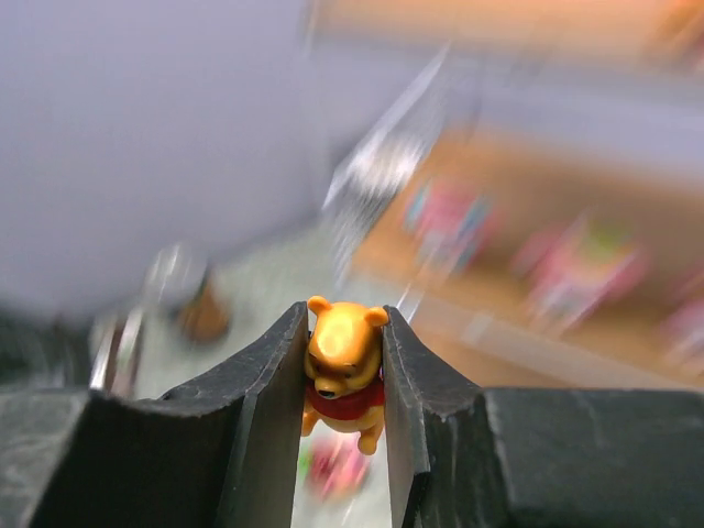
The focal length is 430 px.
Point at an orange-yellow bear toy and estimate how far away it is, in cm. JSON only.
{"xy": [343, 358], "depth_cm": 11.4}
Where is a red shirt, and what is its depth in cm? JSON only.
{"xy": [348, 407], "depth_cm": 12.4}
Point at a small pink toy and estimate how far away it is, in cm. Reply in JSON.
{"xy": [585, 264], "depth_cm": 23.0}
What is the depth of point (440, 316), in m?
0.279
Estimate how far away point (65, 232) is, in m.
0.520
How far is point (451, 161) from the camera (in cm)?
39.0
